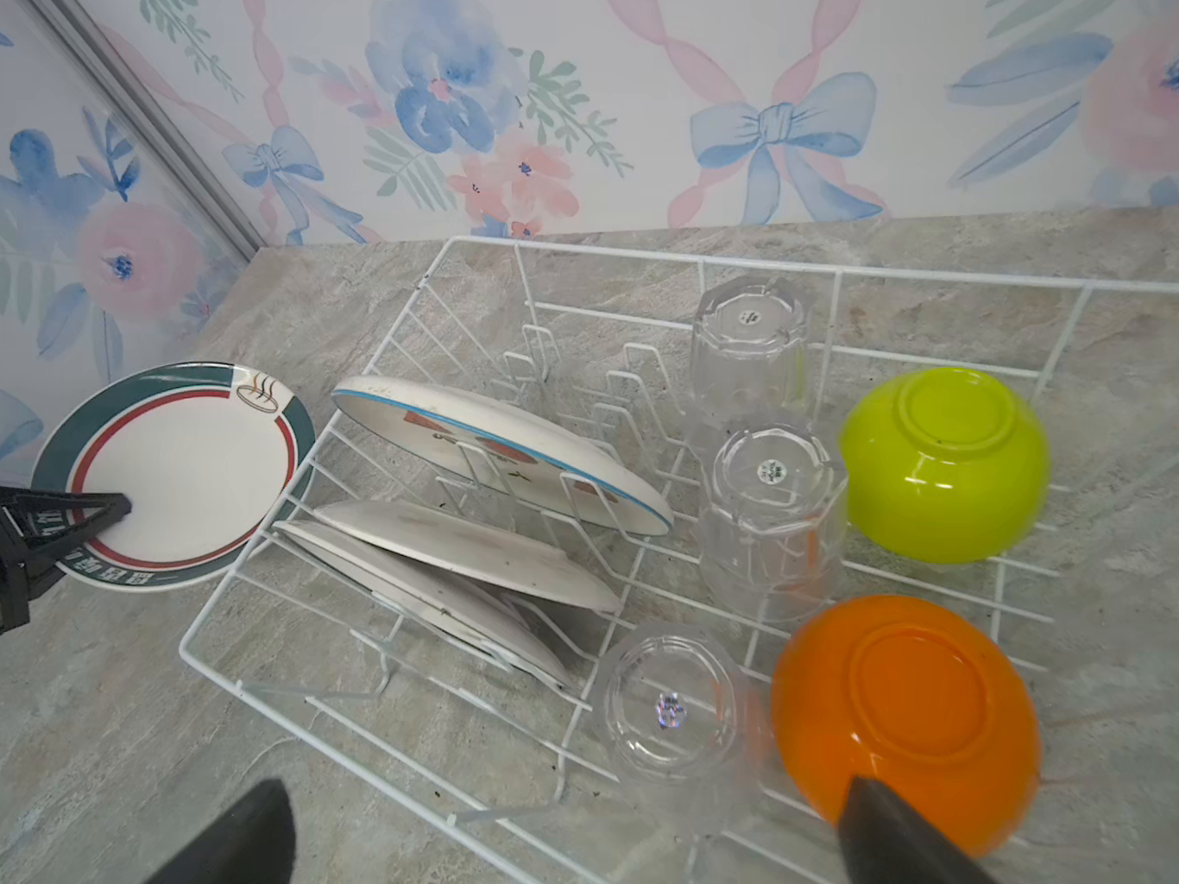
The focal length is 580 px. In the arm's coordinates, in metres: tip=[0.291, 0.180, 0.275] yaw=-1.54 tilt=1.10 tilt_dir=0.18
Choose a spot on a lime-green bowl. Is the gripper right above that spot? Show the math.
Lime-green bowl: at (942, 434)
Going straight down, the gripper lands at: (700, 882)
Offset right in the image ~ 0.154 m
Offset up in the image ~ 0.174 m
Image right, in the arm's axes = (cos(yaw), sin(yaw)) = (cos(-1.54), sin(-1.54)) = (0.031, -1.000)
Image up, in the arm's axes = (-sin(yaw), cos(yaw)) = (1.000, 0.031)
Move = offset right * image right + offset up * image up = 0.154 * (0.031, -1.000) + 0.174 * (1.000, 0.031) = (0.179, -0.149) m
New position = tip + move = (0.291, 0.180) + (0.179, -0.149) = (0.470, 0.031) m
Length of the move = sqrt(0.179**2 + (-0.149)**2) = 0.233 m
Lined up (within 0.02 m)? 0.233 >= 0.02, so no
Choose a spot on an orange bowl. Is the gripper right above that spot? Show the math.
Orange bowl: at (902, 701)
Going straight down, the gripper lands at: (700, 882)
Offset right in the image ~ 0.099 m
Offset up in the image ~ 0.056 m
Image right, in the arm's axes = (cos(yaw), sin(yaw)) = (cos(-1.54), sin(-1.54)) = (0.031, -1.000)
Image up, in the arm's axes = (-sin(yaw), cos(yaw)) = (1.000, 0.031)
Move = offset right * image right + offset up * image up = 0.099 * (0.031, -1.000) + 0.056 * (1.000, 0.031) = (0.059, -0.097) m
New position = tip + move = (0.291, 0.180) + (0.059, -0.097) = (0.350, 0.083) m
Length of the move = sqrt(0.059**2 + (-0.097)**2) = 0.114 m
Lined up (within 0.02 m)? 0.114 >= 0.02, so no
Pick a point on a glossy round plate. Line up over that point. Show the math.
Glossy round plate: at (500, 557)
Going straight down, the gripper lands at: (700, 882)
Offset right in the image ~ -0.064 m
Offset up in the image ~ 0.114 m
Image right, in the arm's axes = (cos(yaw), sin(yaw)) = (cos(-1.54), sin(-1.54)) = (0.031, -1.000)
Image up, in the arm's axes = (-sin(yaw), cos(yaw)) = (1.000, 0.031)
Move = offset right * image right + offset up * image up = -0.064 * (0.031, -1.000) + 0.114 * (1.000, 0.031) = (0.112, 0.068) m
New position = tip + move = (0.291, 0.180) + (0.112, 0.068) = (0.403, 0.248) m
Length of the move = sqrt(0.112**2 + 0.068**2) = 0.131 m
Lined up to begin with (within 0.02 m)? 0.131 >= 0.02, so no
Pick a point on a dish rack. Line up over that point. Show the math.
Dish rack: at (1109, 603)
Going straight down, the gripper lands at: (700, 882)
Offset right in the image ~ 0.233 m
Offset up in the image ~ 0.113 m
Image right, in the arm's axes = (cos(yaw), sin(yaw)) = (cos(-1.54), sin(-1.54)) = (0.031, -1.000)
Image up, in the arm's axes = (-sin(yaw), cos(yaw)) = (1.000, 0.031)
Move = offset right * image right + offset up * image up = 0.233 * (0.031, -1.000) + 0.113 * (1.000, 0.031) = (0.120, -0.229) m
New position = tip + move = (0.291, 0.180) + (0.120, -0.229) = (0.411, -0.049) m
Length of the move = sqrt(0.120**2 + (-0.229)**2) = 0.259 m
Lined up to begin with (within 0.02 m)? 0.259 >= 0.02, so no
